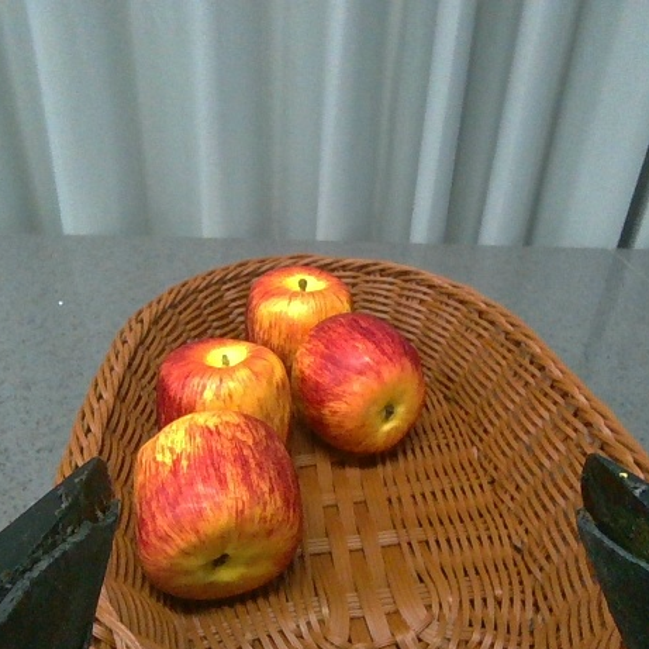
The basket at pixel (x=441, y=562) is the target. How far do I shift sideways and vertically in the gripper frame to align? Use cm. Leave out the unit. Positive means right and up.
[+6.1, -14.0]
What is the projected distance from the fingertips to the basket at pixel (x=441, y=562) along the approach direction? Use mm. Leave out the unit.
91
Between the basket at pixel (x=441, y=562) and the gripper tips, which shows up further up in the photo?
the gripper tips
